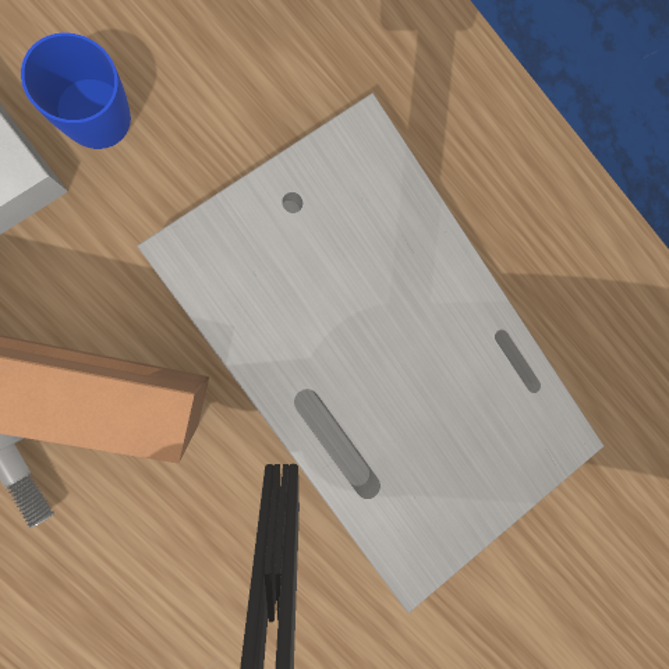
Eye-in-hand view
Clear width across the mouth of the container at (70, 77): 3.0 centimeters
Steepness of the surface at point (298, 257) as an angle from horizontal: 0 deg
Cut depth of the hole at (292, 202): 1.2 centimeters
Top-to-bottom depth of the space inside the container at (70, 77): 2.7 centimeters
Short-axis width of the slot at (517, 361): 0.6 centimeters
